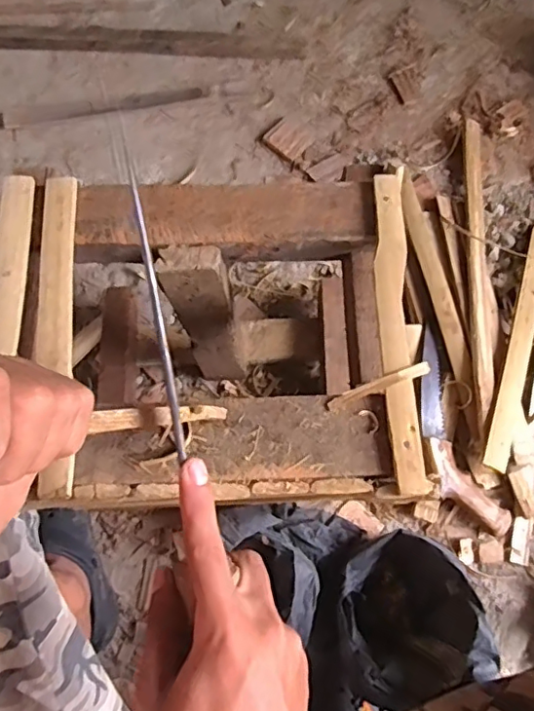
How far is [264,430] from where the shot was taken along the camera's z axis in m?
0.416

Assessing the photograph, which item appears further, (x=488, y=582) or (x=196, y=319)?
(x=488, y=582)

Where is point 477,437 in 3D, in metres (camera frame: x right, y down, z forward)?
(0.275, 0.107, 0.732)

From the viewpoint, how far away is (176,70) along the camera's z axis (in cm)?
90.9

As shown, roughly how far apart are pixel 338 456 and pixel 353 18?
0.846 meters

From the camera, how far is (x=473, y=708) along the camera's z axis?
41.9 cm

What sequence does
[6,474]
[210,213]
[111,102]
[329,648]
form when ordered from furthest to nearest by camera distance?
[111,102]
[329,648]
[210,213]
[6,474]

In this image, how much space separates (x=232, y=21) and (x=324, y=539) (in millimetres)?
838

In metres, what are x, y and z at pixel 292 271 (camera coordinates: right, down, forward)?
(0.039, -0.127, 0.845)

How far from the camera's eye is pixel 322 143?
87.6cm

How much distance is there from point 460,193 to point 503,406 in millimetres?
334

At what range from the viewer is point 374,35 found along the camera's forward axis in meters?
0.940

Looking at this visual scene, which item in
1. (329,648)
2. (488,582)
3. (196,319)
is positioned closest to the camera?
(196,319)

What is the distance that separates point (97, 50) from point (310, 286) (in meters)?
0.531

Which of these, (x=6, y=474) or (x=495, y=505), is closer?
(x=6, y=474)

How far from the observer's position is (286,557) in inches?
25.32

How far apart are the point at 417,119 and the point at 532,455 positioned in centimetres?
53.9

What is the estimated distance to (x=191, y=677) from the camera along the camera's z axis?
26.7 centimetres

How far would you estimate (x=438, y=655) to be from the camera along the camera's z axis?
2.244 ft

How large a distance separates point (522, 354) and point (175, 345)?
0.477 m

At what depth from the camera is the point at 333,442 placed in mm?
413

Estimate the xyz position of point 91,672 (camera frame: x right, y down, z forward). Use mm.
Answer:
(-141, 254, 450)
